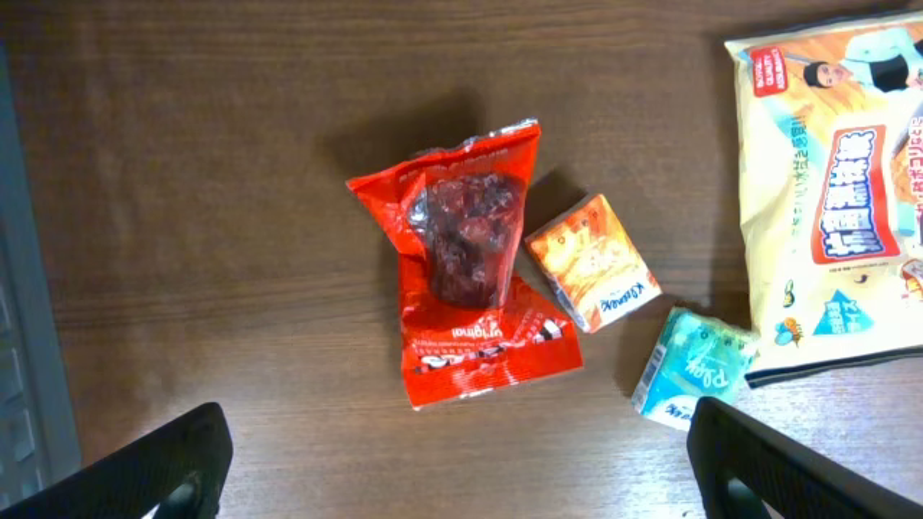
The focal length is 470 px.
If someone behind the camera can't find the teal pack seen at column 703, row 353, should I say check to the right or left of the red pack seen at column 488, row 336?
right
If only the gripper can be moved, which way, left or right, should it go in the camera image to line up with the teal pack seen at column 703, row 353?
right
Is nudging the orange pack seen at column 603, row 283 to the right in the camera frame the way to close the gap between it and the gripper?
no
